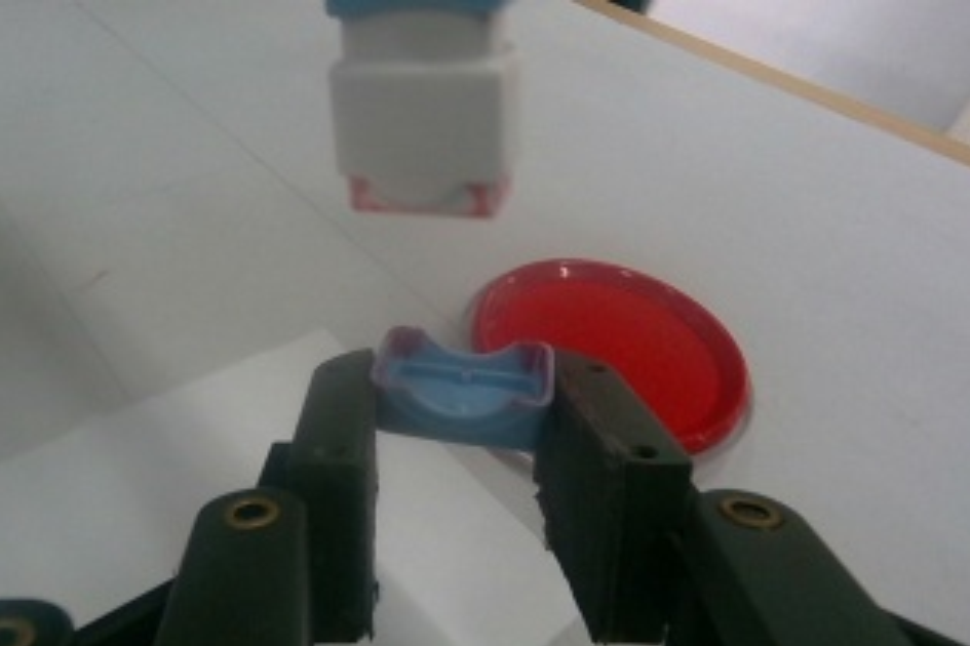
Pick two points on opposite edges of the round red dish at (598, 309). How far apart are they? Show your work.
Real size ≈ 7.4 cm
Edges: (494, 280), (747, 401)
Size in pixels = √((747 − 494)² + (401 − 280)²) = 280 px
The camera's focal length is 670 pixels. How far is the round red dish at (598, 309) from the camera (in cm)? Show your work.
Depth = focal length × real size / size in pixels = 670 × 7.4 / 280 = 17.7 cm
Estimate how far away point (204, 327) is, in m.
0.193
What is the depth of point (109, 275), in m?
0.205
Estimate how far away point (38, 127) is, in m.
0.266
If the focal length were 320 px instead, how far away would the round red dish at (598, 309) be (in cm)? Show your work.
Depth = focal length × real size / size in pixels = 320 × 7.4 / 280 = 8.5 cm
